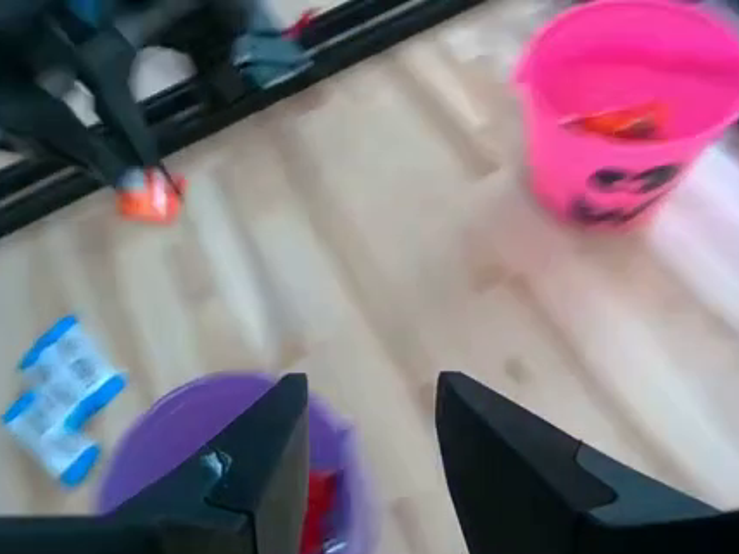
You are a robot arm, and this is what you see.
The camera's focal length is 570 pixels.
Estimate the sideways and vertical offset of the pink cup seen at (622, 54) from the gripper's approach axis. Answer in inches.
8.3 inches right / 3.5 inches up
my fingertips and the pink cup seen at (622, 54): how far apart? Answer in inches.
Approximately 17.3 inches
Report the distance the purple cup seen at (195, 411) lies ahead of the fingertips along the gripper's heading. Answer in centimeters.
Approximately 19.8 centimeters
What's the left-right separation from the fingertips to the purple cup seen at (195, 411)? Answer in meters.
0.094 meters left
